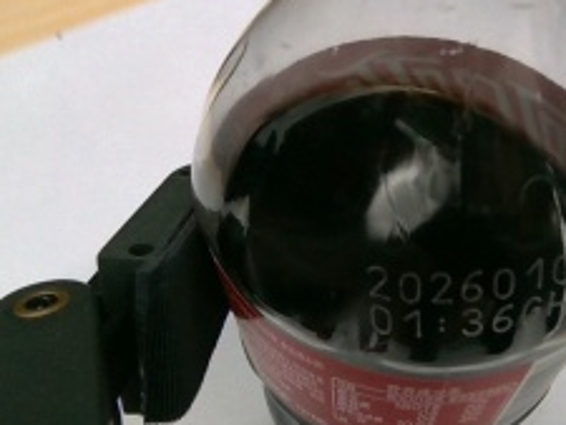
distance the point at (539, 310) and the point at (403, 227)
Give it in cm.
2.0

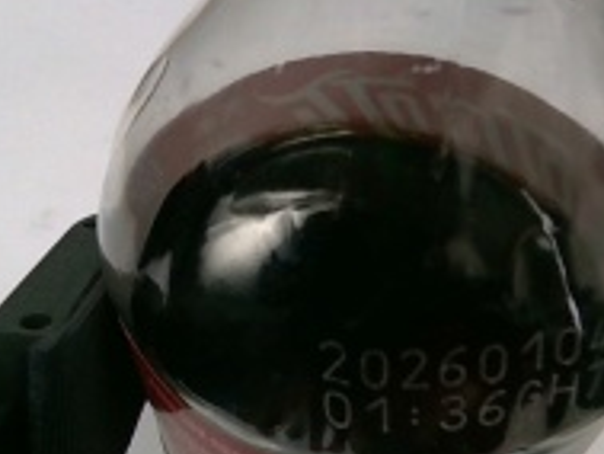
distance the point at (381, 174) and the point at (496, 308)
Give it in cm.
1.7

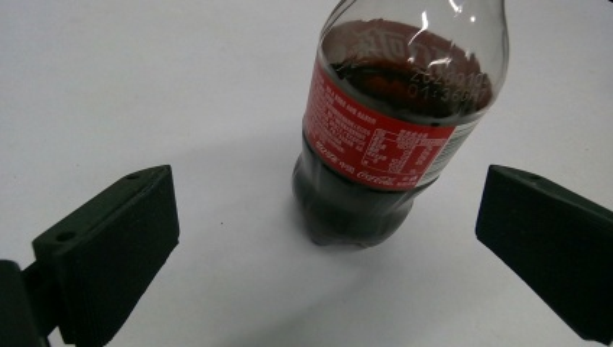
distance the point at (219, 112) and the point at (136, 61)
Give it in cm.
7.8

